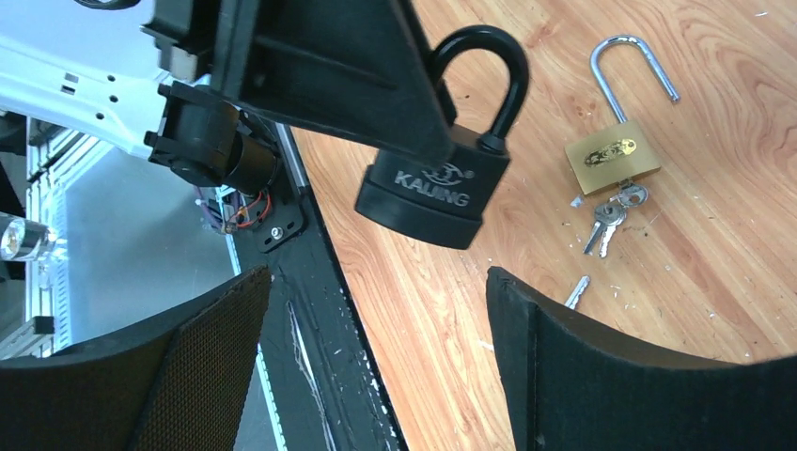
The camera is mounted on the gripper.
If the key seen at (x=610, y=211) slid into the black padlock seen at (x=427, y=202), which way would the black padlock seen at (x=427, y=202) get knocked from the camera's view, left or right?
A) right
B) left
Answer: B
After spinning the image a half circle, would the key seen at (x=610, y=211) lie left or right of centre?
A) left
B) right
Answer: A
